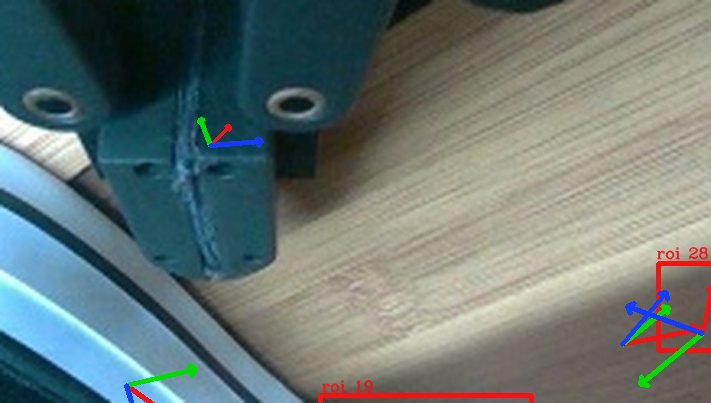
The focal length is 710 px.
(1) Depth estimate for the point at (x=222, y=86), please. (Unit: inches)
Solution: approx. 3.1 inches
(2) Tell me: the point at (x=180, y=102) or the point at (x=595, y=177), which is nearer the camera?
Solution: the point at (x=180, y=102)
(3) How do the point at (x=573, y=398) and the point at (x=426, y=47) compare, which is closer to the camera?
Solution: the point at (x=426, y=47)
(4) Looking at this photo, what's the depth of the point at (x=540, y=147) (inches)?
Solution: approx. 4.4 inches
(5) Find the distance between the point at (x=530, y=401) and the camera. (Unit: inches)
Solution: approx. 5.8 inches
